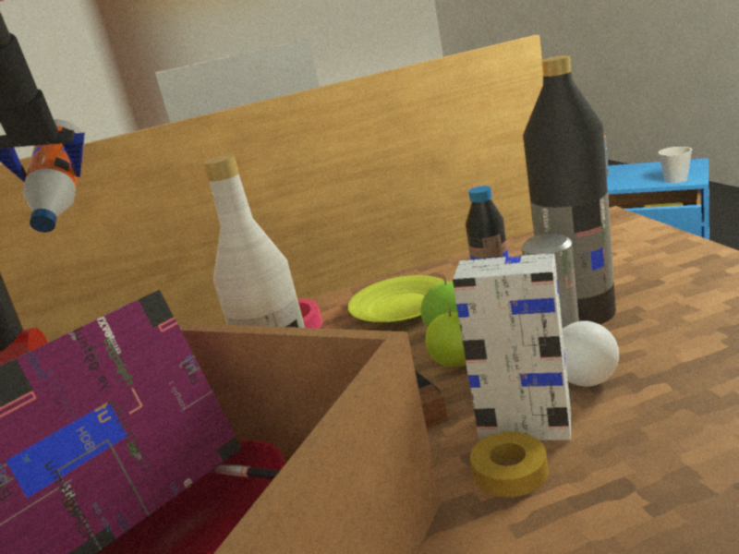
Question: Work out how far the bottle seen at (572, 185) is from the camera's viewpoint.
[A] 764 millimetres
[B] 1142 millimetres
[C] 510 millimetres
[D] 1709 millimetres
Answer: [A]

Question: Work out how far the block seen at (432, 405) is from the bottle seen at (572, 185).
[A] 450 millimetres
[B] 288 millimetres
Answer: [B]

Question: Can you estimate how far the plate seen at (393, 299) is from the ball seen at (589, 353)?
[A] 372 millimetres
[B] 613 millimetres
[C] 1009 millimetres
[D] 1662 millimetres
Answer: [A]

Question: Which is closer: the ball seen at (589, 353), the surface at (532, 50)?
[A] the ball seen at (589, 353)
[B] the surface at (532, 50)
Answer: [A]

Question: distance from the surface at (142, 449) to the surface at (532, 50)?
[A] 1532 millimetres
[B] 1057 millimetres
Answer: [B]

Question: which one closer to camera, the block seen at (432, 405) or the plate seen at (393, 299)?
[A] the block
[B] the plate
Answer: [A]

